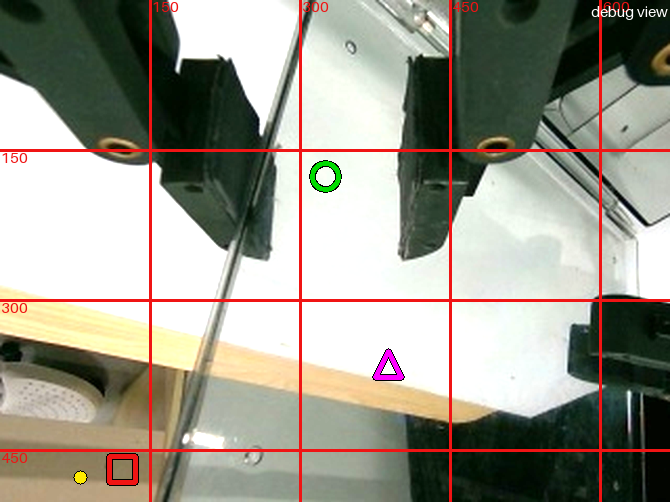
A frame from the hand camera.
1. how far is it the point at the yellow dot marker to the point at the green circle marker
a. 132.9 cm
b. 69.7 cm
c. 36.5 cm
a
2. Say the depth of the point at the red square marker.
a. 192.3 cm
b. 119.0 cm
b
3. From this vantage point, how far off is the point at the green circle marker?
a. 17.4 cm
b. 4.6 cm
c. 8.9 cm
c
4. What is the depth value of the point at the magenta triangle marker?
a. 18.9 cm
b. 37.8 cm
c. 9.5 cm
c
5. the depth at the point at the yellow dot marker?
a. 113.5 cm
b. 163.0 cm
a
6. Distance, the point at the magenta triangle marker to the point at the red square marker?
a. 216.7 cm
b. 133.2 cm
b
